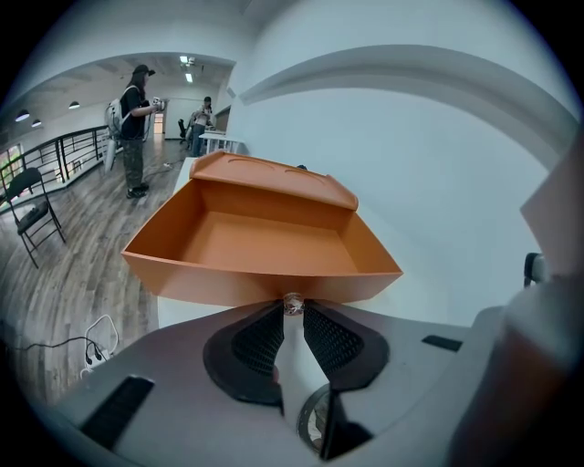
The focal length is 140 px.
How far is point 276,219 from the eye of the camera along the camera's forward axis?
0.627 feet

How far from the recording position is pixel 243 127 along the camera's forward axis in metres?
1.89

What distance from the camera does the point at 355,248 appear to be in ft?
0.65

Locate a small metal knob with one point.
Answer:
[292, 304]

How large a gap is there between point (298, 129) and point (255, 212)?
109.8cm

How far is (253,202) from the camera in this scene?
0.606 ft

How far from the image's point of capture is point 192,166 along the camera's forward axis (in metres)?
0.15

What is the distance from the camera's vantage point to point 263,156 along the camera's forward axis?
1.45 m

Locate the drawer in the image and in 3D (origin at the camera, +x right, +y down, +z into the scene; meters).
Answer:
(255,242), at (-0.043, 0.011, 0.156)

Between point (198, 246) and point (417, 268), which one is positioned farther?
point (417, 268)

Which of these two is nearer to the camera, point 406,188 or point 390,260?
point 390,260

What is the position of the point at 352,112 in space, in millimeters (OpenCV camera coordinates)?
(329, -666, 578)

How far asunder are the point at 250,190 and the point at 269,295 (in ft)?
0.43

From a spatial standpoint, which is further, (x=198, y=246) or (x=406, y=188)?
(x=406, y=188)

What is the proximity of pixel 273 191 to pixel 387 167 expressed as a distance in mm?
624

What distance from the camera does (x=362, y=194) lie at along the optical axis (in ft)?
2.13

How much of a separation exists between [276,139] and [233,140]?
2.318 feet

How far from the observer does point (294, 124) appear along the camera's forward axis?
3.163 ft

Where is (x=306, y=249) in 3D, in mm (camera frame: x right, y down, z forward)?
(16, 20, 166)
